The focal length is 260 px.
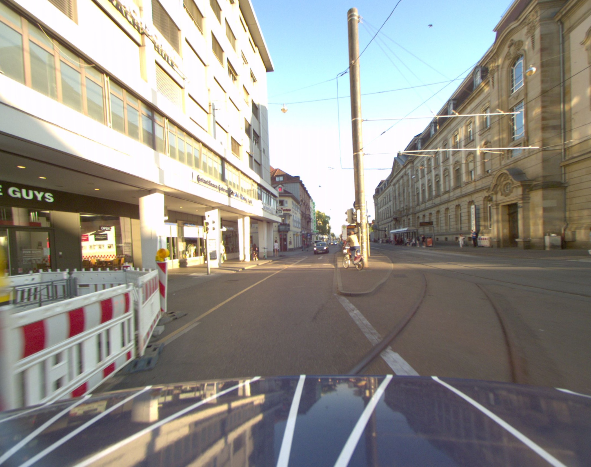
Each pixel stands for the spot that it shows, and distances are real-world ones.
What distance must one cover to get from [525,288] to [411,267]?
5.79m

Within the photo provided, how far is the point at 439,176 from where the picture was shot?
1537 inches

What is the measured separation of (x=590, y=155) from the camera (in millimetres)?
16592

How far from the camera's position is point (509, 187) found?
72.3ft

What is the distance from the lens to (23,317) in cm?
638

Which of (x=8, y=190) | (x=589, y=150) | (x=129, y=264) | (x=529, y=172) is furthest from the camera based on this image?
(x=529, y=172)

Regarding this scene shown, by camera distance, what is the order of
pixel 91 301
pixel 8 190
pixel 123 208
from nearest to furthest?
pixel 91 301 < pixel 8 190 < pixel 123 208

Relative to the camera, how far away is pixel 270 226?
32.2 metres

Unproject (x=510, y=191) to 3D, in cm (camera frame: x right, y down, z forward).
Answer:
(1840, -358, 2161)

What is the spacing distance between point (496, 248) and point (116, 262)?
90.0 feet

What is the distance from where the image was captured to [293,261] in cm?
2197

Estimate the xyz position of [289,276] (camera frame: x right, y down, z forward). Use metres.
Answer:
(-0.27, 2.08, 12.20)

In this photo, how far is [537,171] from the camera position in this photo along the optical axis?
759 inches

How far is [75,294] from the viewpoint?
21.8 ft

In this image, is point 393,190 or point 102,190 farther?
point 393,190

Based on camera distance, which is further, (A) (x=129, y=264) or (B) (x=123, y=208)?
(A) (x=129, y=264)

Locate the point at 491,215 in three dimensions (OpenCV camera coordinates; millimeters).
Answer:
(19535, -1789, 24993)

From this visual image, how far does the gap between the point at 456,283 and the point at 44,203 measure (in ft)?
51.7

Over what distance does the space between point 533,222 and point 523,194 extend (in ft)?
7.51

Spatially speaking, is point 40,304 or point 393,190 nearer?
point 40,304

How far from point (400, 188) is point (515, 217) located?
3900 centimetres

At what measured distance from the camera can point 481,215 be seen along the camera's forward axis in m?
27.9

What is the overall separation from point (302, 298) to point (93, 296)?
17.6ft
